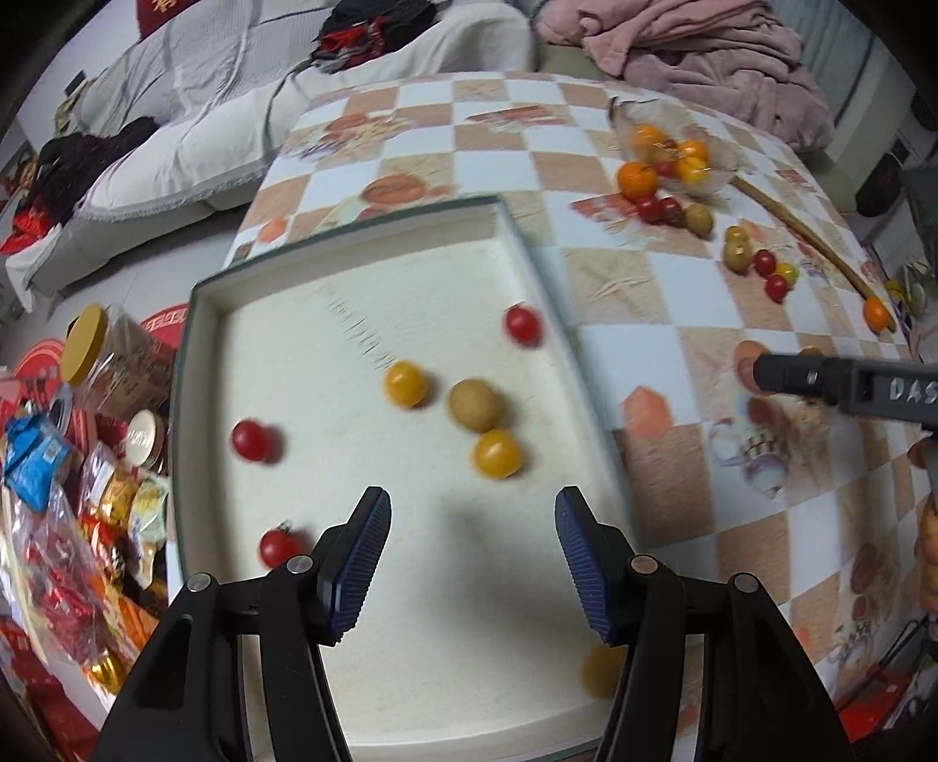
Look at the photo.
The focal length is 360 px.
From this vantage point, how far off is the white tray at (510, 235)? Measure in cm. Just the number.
19.1
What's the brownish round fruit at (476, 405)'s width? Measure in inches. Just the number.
1.0
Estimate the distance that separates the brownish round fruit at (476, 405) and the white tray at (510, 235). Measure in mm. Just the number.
105
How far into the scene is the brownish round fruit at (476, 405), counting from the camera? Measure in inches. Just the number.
6.1
